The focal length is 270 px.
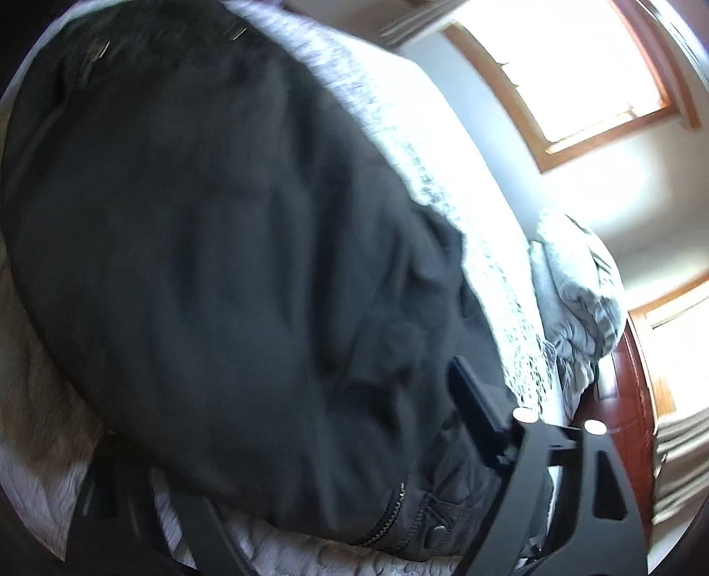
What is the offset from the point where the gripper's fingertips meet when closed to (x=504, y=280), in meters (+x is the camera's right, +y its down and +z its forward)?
(0.371, -0.061, 0.477)

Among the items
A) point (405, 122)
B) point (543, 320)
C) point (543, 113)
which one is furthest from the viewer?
point (543, 113)

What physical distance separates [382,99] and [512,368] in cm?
52.9

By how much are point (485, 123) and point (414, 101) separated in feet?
4.496

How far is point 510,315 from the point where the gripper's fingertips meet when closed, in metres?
0.525

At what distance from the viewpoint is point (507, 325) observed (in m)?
0.476

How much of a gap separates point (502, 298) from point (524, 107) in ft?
6.119

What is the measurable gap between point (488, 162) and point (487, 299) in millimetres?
1798

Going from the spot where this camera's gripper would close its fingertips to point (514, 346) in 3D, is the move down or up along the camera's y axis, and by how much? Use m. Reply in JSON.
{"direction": "down", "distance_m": 0.077}

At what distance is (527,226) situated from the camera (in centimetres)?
186.8

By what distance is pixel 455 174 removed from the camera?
60.3cm

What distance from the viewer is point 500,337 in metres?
0.411

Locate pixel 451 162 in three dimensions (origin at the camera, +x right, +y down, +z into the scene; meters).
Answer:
(0.252, -0.337, 0.624)

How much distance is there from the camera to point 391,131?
34.6 centimetres

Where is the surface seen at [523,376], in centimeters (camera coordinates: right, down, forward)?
(35.4, 18.0, 47.3)

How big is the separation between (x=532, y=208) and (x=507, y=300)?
1757 millimetres

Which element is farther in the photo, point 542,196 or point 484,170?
point 542,196

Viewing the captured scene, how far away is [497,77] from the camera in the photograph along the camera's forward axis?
1.302m

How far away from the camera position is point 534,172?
63.22 inches

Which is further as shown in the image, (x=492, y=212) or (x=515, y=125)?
(x=515, y=125)

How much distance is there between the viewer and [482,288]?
41.7cm

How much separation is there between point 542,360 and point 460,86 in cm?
184.1

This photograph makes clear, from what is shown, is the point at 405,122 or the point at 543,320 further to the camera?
the point at 543,320

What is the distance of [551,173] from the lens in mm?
1550

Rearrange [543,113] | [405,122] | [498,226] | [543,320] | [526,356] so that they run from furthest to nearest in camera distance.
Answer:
[543,113] → [543,320] → [498,226] → [526,356] → [405,122]

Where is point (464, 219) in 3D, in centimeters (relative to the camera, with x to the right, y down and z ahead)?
(21.2, -13.9, 48.6)
